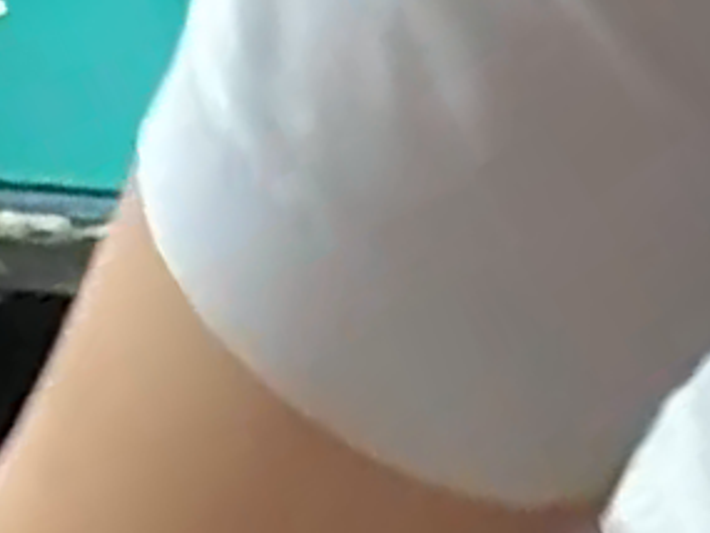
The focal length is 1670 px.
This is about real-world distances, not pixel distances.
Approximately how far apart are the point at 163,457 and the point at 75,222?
693mm

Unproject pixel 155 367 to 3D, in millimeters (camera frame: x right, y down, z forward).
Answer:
(-28, 14, 236)

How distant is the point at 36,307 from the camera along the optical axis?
0.960 metres

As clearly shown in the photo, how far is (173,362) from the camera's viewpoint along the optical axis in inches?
9.29

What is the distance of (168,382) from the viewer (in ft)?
0.772

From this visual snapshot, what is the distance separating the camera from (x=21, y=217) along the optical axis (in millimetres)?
913

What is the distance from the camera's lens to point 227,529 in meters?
0.233

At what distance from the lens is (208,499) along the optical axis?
0.762 feet

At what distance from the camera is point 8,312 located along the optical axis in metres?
0.952

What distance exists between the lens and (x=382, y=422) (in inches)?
8.25

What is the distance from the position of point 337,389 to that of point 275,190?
0.085 feet

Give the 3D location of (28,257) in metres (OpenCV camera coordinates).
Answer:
(-0.178, -0.005, 0.913)

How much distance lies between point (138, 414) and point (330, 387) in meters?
0.038

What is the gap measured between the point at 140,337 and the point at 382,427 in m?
0.045

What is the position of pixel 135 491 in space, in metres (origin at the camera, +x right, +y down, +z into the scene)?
(-0.030, 0.031, 0.232)

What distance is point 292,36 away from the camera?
0.681 feet
